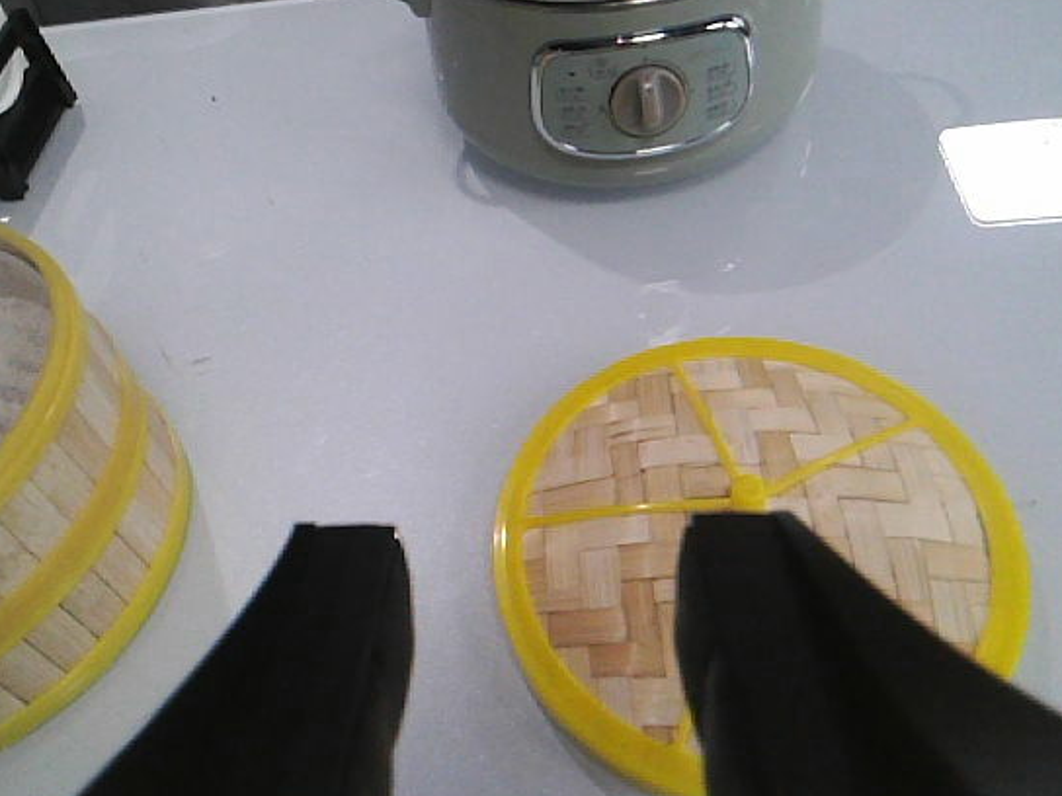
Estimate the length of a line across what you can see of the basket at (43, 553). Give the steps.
True size: about 19.5 cm
Edge pixels: (46, 256), (46, 716)
Size in pixels = 716 - 256 = 460 px
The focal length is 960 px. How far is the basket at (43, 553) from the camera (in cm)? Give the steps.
Distance = focal length * true size / size in pixels = 960 * 19.5 / 460 = 40.7 cm
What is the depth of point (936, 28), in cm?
66.3
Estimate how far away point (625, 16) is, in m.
0.481
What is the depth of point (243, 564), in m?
0.453
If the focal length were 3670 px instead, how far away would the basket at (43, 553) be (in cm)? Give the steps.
Distance = focal length * true size / size in pixels = 3670 * 19.5 / 460 = 155.6 cm
